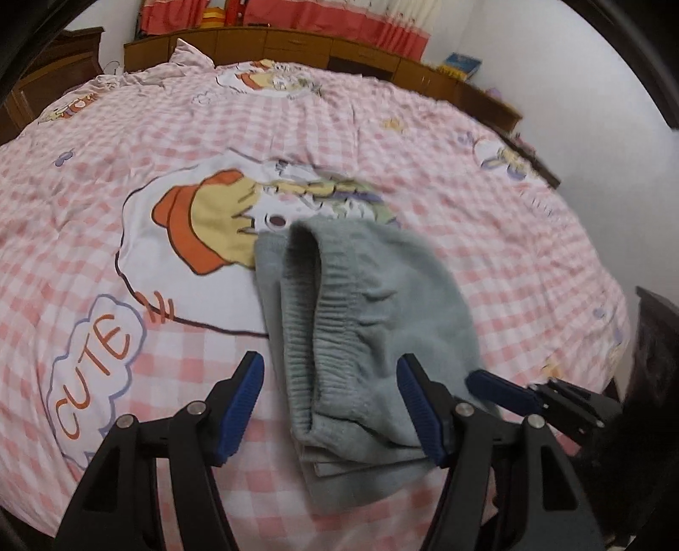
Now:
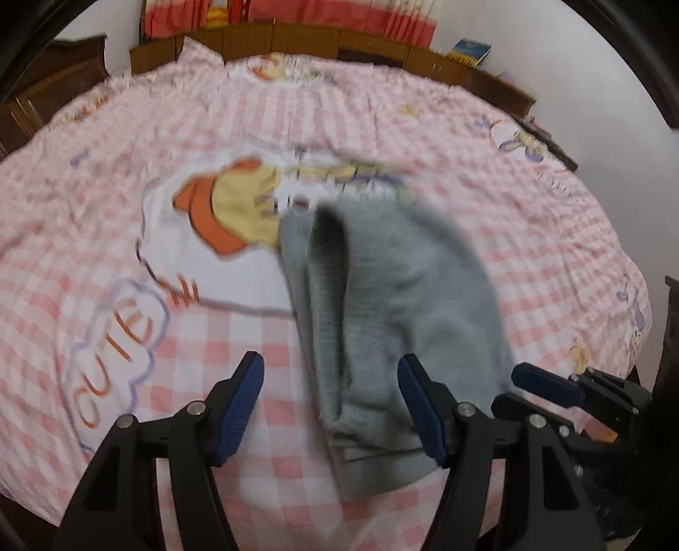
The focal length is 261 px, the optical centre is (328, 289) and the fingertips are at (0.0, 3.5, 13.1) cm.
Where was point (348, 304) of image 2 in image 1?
[318, 320]
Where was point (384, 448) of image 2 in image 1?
[357, 462]
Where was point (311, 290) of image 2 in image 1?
[283, 310]
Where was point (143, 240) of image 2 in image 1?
[122, 252]
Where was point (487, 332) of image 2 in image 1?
[459, 351]
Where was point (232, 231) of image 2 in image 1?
[209, 248]
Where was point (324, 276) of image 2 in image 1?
[297, 295]
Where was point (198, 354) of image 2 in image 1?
[174, 372]
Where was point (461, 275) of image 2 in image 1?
[435, 294]
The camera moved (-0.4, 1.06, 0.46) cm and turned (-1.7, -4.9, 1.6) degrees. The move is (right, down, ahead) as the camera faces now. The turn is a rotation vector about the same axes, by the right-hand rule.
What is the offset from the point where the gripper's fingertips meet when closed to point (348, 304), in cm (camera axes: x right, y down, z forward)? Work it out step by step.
Same point in image 1: (318, 320)
Lens distortion: small
With the camera's turn undone = (318, 320) rotated by (1.7, 4.9, -1.6) degrees = (341, 312)
Parallax in y = 312 - 304 = 8 px, too small to triangulate
Depth by eye: about 12.9 cm
Right of the camera = (x - centre x) * depth / focal length = (348 - 328) * 12.9 / 261 = 1.0 cm
Down from the camera = (y - centre y) * depth / focal length = (304 - 289) * 12.9 / 261 = 0.7 cm
From the fingertips = (right, down, depth) - fingertips = (1.0, 0.7, 12.9) - (0.0, 3.5, 13.1) = (1.0, -2.8, -0.2) cm
Would closing now pinch that exact spot? no
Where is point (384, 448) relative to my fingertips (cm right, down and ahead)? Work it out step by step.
Same point in image 1: (357, 462)
Lens distortion: too large to triangulate
Depth by eye: about 11.1 cm
Right of the camera: about 2.8 cm
Down from the camera: about 8.0 cm
From the fingertips = (right, down, depth) - fingertips = (2.8, 8.0, 11.1) - (0.0, 3.5, 13.1) = (2.8, 4.5, -2.0) cm
Would closing now pinch that exact spot? no
